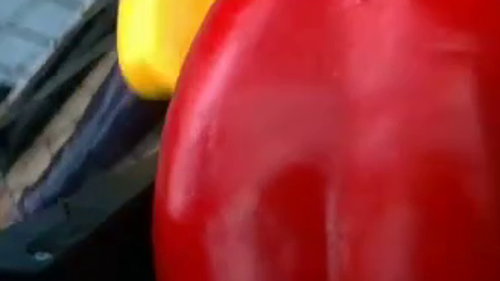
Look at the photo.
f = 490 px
Which way should the camera pan to push the yellow pepper at <172, 0> further from the centre of the view, right or left? Answer: right
If a robot asked for the leftmost of the red bell pepper at <385, 143> and the yellow pepper at <172, 0> picked the red bell pepper at <385, 143>, did it make a mistake? Answer: yes
Gust hitting the red bell pepper at <385, 143> on its outward-facing side: would it move right or left in the photo? Answer: left
Relative to the red bell pepper at <385, 143>, does the yellow pepper at <172, 0> belong to the foreground or the background of the shot? Answer: the background
Turn the image upside down: which of the red bell pepper at <385, 143> or the yellow pepper at <172, 0> would now appear higher? Answer: the red bell pepper
